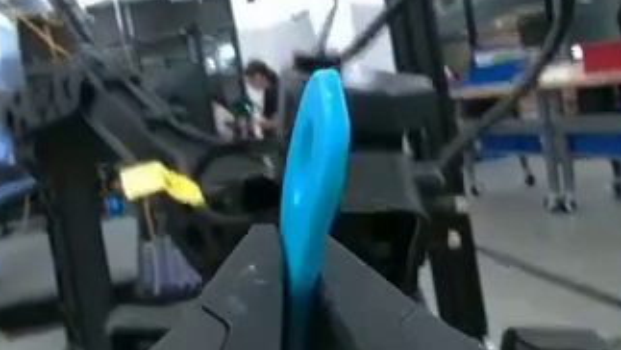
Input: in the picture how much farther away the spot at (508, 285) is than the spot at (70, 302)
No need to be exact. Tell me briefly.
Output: My estimate is 2.9 meters.
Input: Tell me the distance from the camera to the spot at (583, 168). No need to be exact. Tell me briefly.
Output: Maybe 5.5 meters.
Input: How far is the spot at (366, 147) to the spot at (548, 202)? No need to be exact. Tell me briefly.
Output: The distance is about 4.8 meters.
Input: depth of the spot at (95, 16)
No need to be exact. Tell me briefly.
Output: Close to 5.0 meters.
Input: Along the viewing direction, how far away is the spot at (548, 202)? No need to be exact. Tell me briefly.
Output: Estimated at 4.8 meters.
